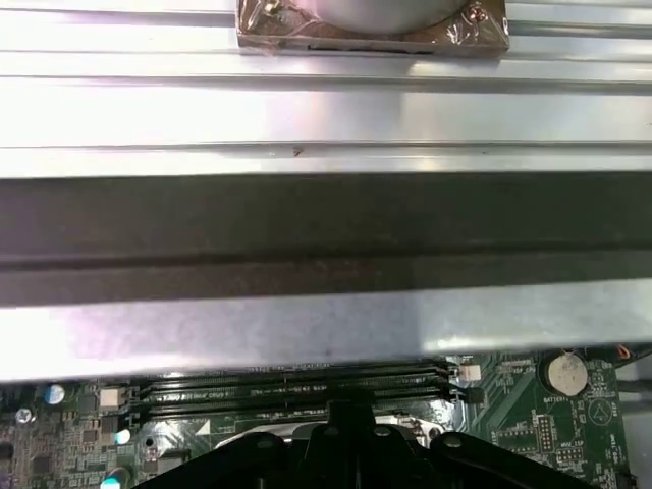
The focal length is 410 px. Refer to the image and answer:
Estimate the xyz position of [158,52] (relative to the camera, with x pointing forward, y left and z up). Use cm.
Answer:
(22.3, 9.3, 11.0)

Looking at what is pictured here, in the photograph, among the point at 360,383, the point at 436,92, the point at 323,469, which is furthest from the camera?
the point at 436,92

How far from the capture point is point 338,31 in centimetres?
22.7

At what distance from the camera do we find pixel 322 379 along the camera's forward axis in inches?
7.26

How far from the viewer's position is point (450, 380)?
18.2cm

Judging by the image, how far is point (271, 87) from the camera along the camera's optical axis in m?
0.228

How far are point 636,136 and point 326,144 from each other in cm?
19.2

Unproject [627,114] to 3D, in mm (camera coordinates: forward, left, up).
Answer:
(248, -188, 85)

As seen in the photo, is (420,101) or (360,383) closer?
(360,383)

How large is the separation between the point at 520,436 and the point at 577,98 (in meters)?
0.202

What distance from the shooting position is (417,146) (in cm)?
23.5

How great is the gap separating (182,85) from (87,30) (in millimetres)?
61

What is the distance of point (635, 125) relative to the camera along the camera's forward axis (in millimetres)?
247

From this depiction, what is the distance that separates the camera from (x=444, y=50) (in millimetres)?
237

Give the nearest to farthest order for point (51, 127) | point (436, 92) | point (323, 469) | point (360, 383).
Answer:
point (323, 469), point (360, 383), point (51, 127), point (436, 92)

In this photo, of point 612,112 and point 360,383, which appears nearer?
point 360,383

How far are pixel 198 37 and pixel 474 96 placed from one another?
165 millimetres

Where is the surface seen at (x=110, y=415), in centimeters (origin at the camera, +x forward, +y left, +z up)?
(15.8, 8.5, -6.5)

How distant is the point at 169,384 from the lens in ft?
0.579

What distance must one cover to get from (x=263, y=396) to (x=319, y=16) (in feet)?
0.669

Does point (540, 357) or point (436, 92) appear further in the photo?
point (436, 92)

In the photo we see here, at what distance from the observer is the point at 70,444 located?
17.1 cm

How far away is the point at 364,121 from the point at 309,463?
0.189m
